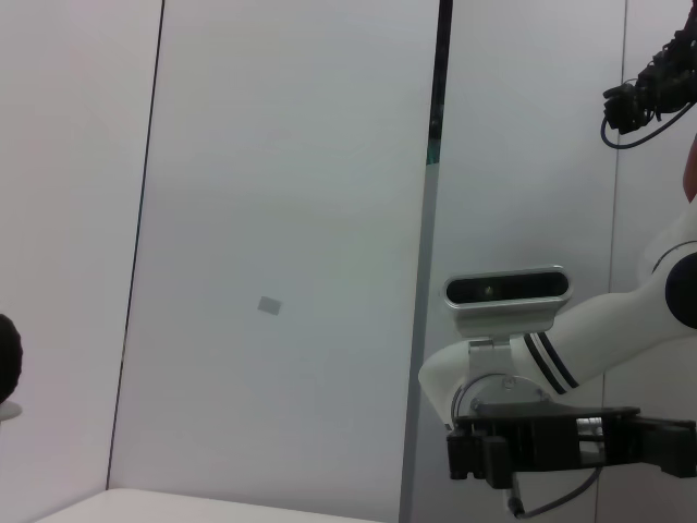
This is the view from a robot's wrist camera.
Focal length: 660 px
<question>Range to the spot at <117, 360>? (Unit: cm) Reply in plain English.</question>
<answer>Approximately 86.6cm.</answer>
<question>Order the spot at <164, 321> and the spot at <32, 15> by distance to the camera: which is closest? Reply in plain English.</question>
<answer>The spot at <32, 15> is nearer.</answer>
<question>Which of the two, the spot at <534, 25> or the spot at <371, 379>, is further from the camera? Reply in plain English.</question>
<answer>Farther: the spot at <534, 25></answer>
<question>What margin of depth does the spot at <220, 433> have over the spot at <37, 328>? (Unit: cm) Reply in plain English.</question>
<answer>That's about 14.8cm.</answer>
